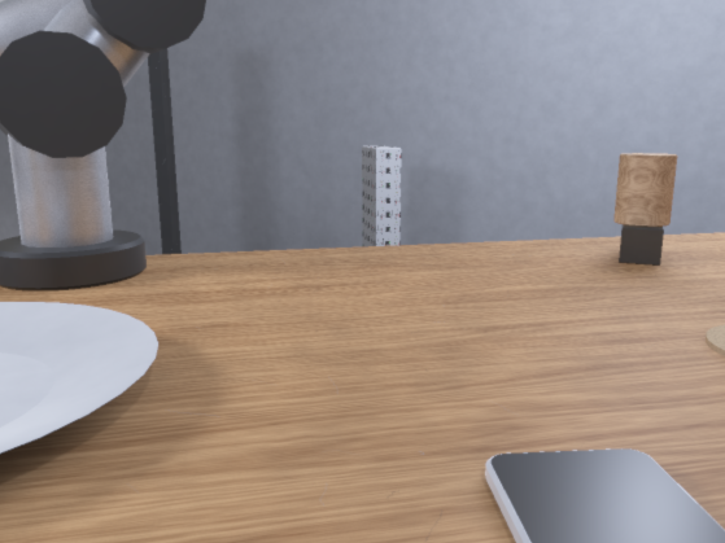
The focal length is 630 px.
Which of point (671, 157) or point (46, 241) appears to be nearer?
point (46, 241)

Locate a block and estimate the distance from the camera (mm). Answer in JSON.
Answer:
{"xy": [641, 245], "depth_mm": 671}

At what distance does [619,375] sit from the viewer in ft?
1.228

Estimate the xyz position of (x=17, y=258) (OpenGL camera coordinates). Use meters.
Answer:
(-0.305, 0.011, -0.560)

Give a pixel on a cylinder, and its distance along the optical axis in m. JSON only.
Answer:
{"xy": [645, 189], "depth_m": 0.668}

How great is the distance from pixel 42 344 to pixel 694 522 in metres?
0.376

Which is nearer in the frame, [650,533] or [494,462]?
[650,533]

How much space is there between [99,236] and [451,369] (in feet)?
1.289

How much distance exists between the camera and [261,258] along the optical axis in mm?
709

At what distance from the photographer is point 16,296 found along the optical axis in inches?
21.77

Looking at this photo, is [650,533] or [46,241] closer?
[650,533]

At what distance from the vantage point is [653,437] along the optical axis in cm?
29.9

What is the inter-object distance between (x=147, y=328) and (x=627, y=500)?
0.288 meters

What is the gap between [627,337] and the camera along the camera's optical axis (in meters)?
0.441

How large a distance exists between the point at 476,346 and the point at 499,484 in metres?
0.182

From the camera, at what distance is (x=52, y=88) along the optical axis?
21.37 inches

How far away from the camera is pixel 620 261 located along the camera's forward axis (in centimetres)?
68.2

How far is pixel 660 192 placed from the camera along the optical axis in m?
0.666

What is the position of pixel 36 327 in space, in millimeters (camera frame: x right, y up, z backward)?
(-219, -38, -426)
